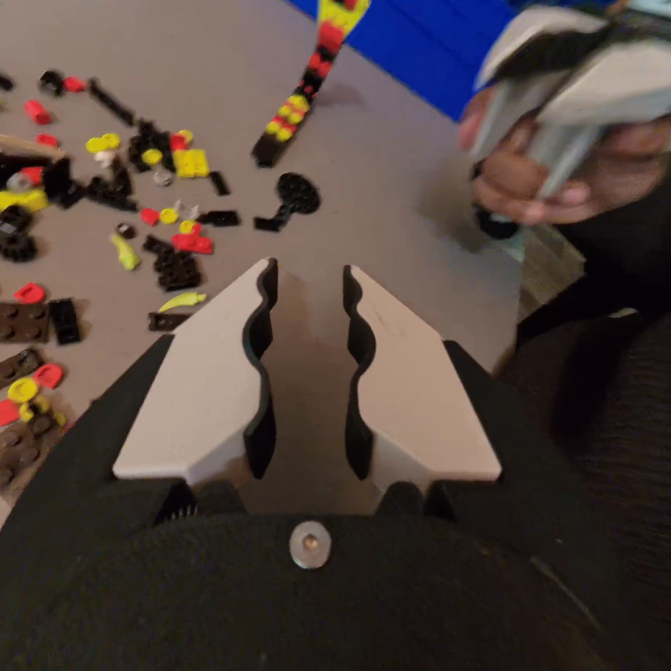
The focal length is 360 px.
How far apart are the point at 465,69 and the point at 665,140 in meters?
0.25

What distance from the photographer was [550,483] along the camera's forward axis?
0.07 m

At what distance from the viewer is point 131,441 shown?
0.07 m

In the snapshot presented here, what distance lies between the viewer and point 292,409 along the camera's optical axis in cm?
17.6

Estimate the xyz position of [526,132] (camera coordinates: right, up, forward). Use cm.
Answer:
(10.7, 11.7, 19.6)

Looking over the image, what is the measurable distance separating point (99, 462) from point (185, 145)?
18.7 centimetres

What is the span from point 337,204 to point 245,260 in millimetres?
91

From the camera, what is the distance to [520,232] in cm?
38.0

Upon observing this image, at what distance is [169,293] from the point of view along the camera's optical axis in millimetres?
163

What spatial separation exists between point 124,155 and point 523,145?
8.70 inches

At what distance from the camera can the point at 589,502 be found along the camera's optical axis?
0.07 m

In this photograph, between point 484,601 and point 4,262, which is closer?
point 484,601

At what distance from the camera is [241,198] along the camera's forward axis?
0.667ft

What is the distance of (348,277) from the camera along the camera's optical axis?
0.420 feet

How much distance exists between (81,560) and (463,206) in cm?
36.0

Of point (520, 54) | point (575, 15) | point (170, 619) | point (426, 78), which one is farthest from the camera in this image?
point (426, 78)

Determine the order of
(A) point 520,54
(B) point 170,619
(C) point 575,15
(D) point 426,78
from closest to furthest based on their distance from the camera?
(B) point 170,619, (A) point 520,54, (C) point 575,15, (D) point 426,78

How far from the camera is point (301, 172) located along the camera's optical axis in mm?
238

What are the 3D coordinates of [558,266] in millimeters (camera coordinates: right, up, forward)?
(1304, 430, 2138)

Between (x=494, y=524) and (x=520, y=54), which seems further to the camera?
(x=520, y=54)

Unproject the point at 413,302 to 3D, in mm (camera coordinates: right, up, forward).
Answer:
(53, 26, 250)

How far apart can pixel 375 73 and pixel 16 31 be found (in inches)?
11.79

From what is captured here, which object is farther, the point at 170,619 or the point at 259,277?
the point at 259,277
